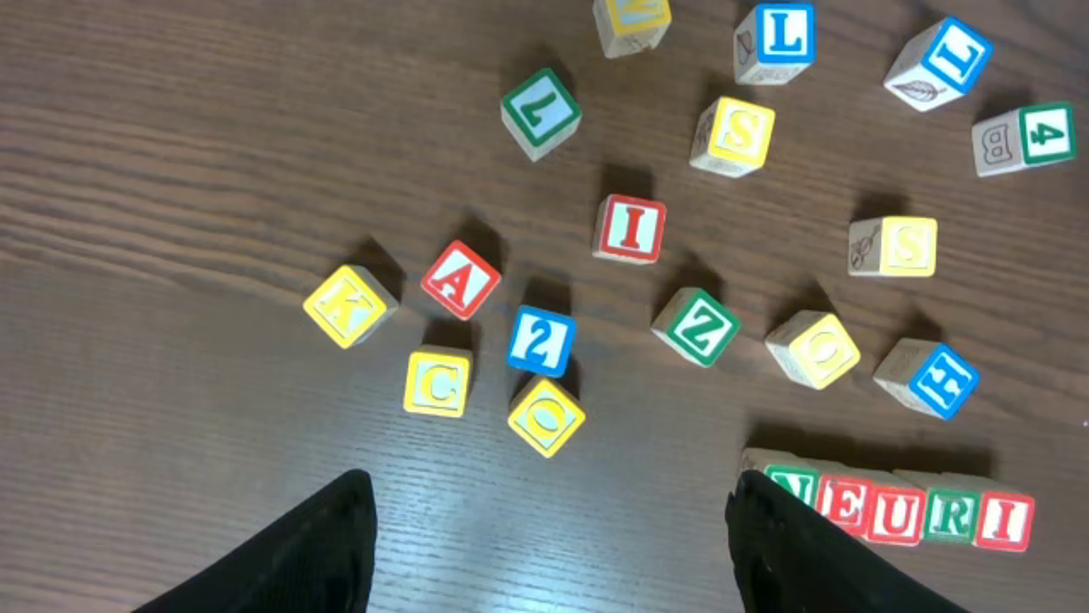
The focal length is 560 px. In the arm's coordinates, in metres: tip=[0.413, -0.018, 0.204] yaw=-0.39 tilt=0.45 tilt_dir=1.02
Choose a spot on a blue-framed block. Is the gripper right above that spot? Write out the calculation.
Blue-framed block: at (523, 363)
Spot straight below the gripper: (517, 371)
Gap right in the picture ≈ 0.004 m
Gap up in the picture ≈ 0.004 m
Picture right, in the arm's axes = (cos(yaw), sin(yaw)) = (cos(-0.39), sin(-0.39)) = (0.925, -0.380)
Picture up, in the arm's axes = (-sin(yaw), cos(yaw)) = (0.380, 0.925)
Move = gap right · picture right + gap up · picture up = 0.004 · (0.925, -0.380) + 0.004 · (0.380, 0.925) = (0.005, 0.002) m
Target = tip + move = (0.413, -0.018) + (0.005, 0.002) = (0.418, -0.016) m
Distance to move = √(0.005² + 0.002²) = 0.005 m
Lined up (within 0.02 m)? 0.005 < 0.02, so yes
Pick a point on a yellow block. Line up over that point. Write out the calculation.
Yellow block: at (547, 418)
Spot straight below the gripper: (517, 371)
Gap right in the picture ≈ 0.015 m
Gap up in the picture ≈ -0.024 m
Picture right, in the arm's axes = (cos(yaw), sin(yaw)) = (cos(-0.39), sin(-0.39)) = (0.925, -0.380)
Picture up, in the arm's axes = (-sin(yaw), cos(yaw)) = (0.380, 0.925)
Move = gap right · picture right + gap up · picture up = 0.015 · (0.925, -0.380) + (-0.024) · (0.380, 0.925) = (0.005, -0.028) m
Target = tip + move = (0.413, -0.018) + (0.005, -0.028) = (0.418, -0.046) m
Distance to move = √(0.005² + (-0.028)²) = 0.028 m
Lined up already (within 0.02 m)? 0.028 ≥ 0.02, so no
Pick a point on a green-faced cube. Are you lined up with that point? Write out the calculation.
Green-faced cube: at (538, 109)
Spot straight below the gripper: (517, 371)
Gap right in the picture ≈ 0.009 m
Gap up in the picture ≈ 0.128 m
Picture right, in the arm's axes = (cos(yaw), sin(yaw)) = (cos(-0.39), sin(-0.39)) = (0.925, -0.380)
Picture up, in the arm's axes = (-sin(yaw), cos(yaw)) = (0.380, 0.925)
Move = gap right · picture right + gap up · picture up = 0.009 · (0.925, -0.380) + 0.128 · (0.380, 0.925) = (0.057, 0.115) m
Target = tip + move = (0.413, -0.018) + (0.057, 0.115) = (0.470, 0.097) m
Distance to move = √(0.057² + 0.115²) = 0.128 m
Lined up (within 0.02 m)? 0.128 ≥ 0.02, so no
